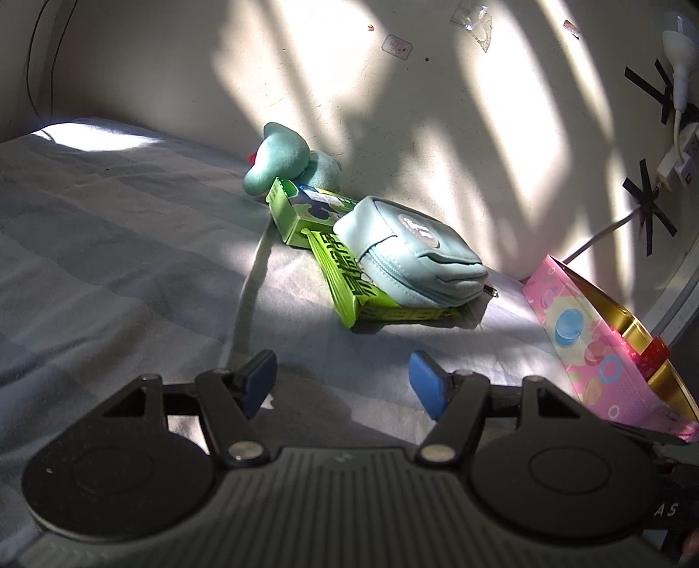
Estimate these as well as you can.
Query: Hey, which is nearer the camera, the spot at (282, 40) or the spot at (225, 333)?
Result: spot at (225, 333)
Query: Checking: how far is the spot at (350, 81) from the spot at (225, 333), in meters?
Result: 0.333
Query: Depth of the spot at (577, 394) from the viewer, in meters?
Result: 0.261
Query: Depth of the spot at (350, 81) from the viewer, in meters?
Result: 0.345
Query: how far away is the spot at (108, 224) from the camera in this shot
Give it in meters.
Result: 0.191
